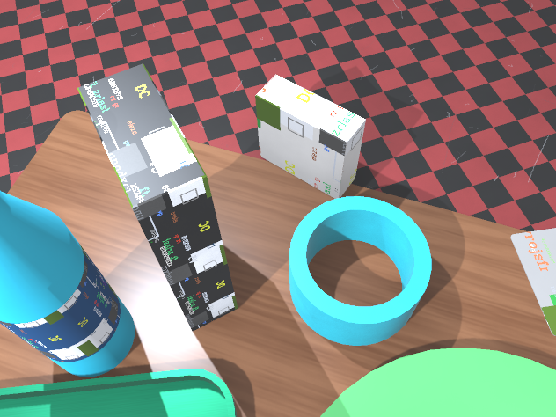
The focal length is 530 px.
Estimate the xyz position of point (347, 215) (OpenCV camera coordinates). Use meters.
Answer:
(0.053, 0.005, 0.402)

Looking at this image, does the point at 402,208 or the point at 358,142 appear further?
the point at 402,208

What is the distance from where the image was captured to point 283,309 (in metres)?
0.407

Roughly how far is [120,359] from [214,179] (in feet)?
0.558

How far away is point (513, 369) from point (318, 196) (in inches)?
7.82

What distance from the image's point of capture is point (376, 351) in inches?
15.30

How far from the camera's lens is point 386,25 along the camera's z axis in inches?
22.46

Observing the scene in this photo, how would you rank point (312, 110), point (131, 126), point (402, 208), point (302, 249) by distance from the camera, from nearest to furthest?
point (131, 126), point (302, 249), point (312, 110), point (402, 208)

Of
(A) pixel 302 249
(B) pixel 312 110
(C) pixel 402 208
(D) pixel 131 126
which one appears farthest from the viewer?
(C) pixel 402 208

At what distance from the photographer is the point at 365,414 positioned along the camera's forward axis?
1.162ft

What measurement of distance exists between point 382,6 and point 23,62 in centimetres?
38.7

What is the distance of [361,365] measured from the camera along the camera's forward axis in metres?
0.384

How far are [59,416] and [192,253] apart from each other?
166 millimetres

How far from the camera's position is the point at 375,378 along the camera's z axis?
364 mm

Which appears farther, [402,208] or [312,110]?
[402,208]

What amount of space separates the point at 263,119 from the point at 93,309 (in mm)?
200

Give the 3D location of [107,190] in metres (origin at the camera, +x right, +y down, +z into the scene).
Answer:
(-0.149, -0.016, 0.467)

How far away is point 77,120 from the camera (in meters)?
0.510

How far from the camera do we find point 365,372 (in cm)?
38.1

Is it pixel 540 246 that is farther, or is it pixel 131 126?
pixel 540 246

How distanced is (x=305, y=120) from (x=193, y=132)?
5.57 inches

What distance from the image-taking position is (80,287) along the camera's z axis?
298 millimetres

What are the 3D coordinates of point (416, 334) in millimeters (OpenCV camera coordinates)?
(103, 94, 395)
